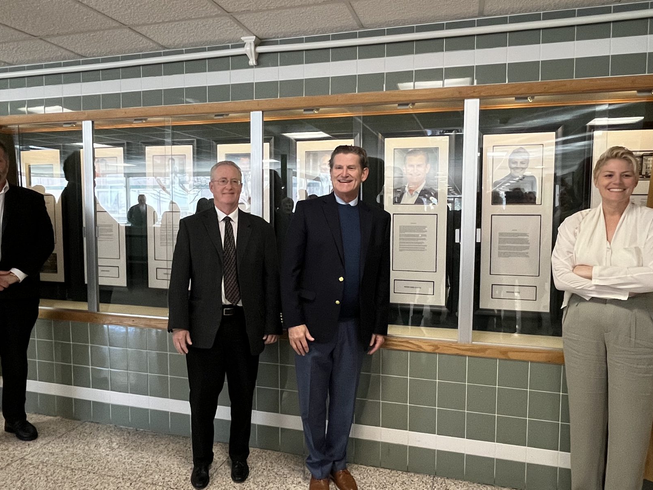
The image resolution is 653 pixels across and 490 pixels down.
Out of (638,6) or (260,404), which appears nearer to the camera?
(638,6)

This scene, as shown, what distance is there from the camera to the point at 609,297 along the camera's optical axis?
89.0 inches

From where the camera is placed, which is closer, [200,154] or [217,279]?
[217,279]

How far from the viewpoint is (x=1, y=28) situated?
9.63ft

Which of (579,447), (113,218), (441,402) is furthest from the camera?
(113,218)

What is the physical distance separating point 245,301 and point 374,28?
1.84 m

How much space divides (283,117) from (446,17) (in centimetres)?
117

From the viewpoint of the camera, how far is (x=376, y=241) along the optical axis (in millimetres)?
2648

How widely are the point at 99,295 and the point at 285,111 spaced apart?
6.74 feet

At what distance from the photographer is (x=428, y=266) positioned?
3.04 metres

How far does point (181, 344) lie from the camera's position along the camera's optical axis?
2.69 meters

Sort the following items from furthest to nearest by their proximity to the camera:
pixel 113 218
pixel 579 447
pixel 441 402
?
pixel 113 218 > pixel 441 402 > pixel 579 447

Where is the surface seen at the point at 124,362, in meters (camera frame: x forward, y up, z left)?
(3.58, -0.89, 1.53)

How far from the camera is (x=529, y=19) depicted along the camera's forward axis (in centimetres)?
269

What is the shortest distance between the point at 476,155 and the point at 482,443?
1.74 meters

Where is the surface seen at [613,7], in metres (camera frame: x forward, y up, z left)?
(2.58, 1.28, -1.55)

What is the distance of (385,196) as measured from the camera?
306 centimetres

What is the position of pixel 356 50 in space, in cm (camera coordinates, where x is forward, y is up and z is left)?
(296, 122, -19)

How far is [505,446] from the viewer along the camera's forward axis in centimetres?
286

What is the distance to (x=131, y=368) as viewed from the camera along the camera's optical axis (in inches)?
140

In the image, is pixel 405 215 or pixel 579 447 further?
pixel 405 215

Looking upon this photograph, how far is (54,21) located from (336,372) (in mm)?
2680

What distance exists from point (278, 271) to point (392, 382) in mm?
1021
